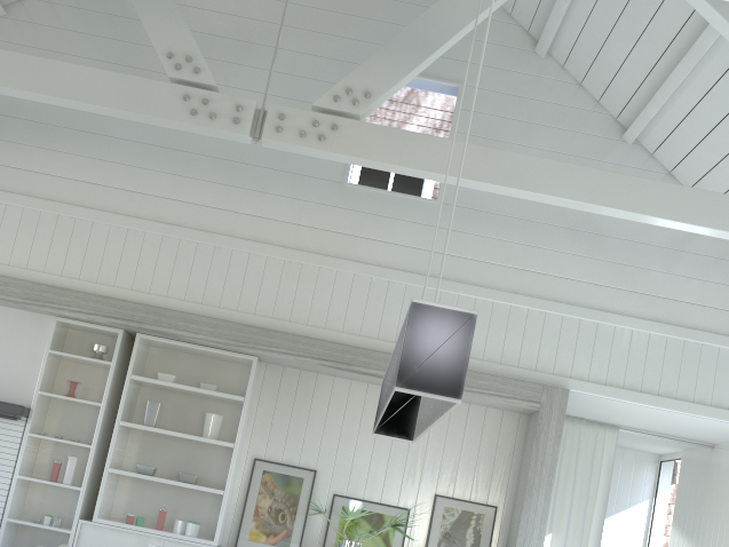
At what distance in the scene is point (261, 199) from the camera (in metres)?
7.86

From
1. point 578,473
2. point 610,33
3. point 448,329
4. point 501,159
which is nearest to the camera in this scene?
point 448,329

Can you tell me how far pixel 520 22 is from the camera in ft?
27.0

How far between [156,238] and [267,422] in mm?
1656

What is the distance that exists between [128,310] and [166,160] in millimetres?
1224

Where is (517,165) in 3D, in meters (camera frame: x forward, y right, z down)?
(5.56, 0.84, -0.58)

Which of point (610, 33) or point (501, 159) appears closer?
point (501, 159)

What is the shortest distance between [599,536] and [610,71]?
3930 millimetres

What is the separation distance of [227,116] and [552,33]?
10.6 feet

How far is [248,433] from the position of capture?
7799 millimetres

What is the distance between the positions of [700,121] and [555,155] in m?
1.21

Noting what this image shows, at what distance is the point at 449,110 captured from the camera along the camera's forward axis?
11759mm

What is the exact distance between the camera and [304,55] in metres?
8.14

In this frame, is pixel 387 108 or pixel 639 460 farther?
pixel 387 108

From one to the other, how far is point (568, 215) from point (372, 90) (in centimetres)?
280

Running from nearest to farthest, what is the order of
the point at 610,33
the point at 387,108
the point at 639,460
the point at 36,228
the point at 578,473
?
the point at 610,33
the point at 36,228
the point at 578,473
the point at 639,460
the point at 387,108

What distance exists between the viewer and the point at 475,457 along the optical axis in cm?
780

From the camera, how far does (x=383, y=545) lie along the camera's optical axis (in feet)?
25.0

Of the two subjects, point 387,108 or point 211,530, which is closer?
point 211,530

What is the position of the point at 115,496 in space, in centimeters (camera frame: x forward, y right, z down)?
(779, -195, 174)

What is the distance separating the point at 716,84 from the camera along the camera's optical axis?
6.71 m

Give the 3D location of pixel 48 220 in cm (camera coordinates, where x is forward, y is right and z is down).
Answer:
(779, -242, -40)

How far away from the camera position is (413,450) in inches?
307
